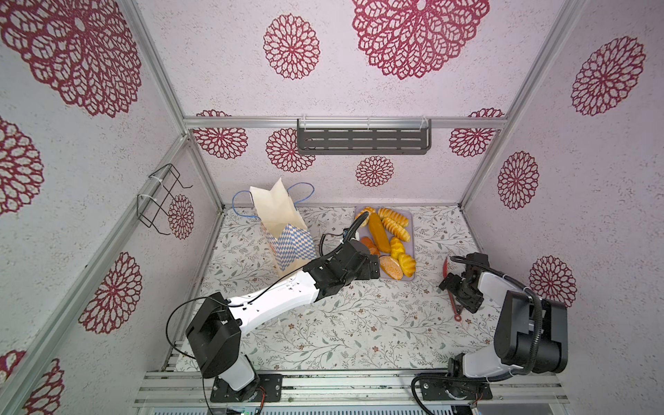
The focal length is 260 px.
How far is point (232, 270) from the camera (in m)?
1.015
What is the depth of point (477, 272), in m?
0.699
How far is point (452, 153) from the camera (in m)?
1.077
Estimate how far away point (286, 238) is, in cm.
83.3
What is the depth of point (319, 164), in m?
1.118
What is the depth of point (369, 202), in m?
1.277
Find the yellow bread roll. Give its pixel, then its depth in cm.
(408, 265), 96.6 cm
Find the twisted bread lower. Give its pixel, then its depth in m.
(400, 232), 1.064 m
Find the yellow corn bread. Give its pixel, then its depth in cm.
(396, 248), 103.5 cm
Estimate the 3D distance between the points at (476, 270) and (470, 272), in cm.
1.8
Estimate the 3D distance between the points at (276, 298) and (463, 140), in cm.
97.1
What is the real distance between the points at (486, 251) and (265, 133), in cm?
104.9
